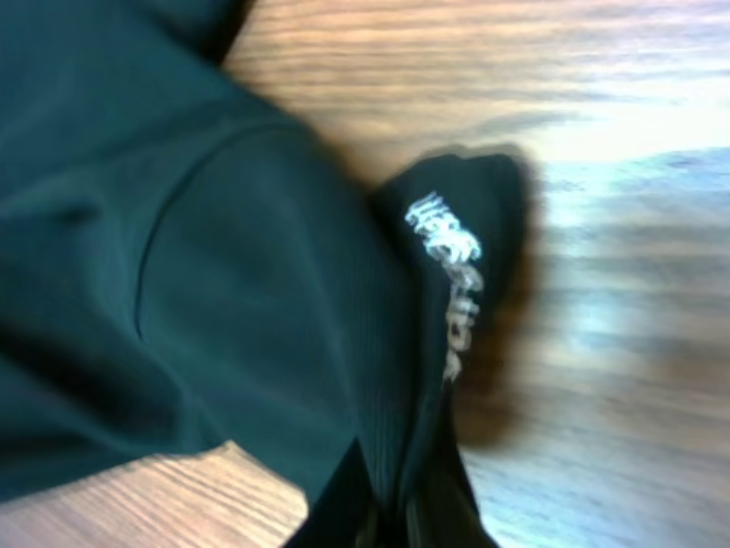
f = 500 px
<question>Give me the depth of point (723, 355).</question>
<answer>4.3 in.</answer>
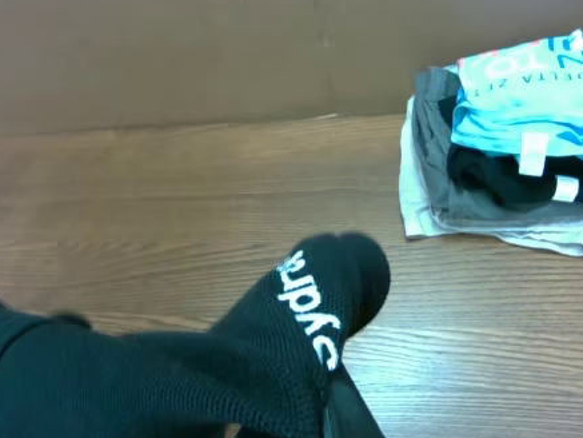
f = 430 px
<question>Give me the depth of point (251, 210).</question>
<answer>27.9 in.</answer>
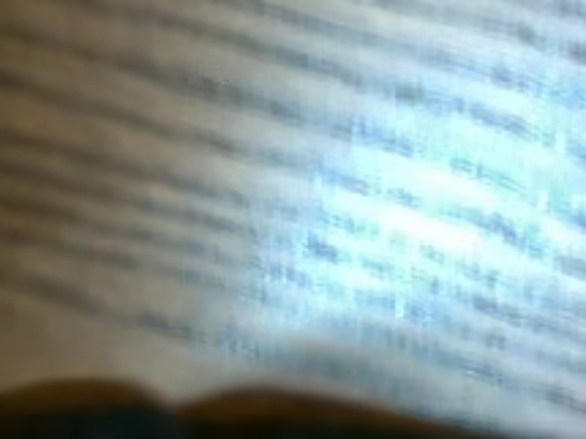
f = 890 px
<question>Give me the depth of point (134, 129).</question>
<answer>3.9 in.</answer>
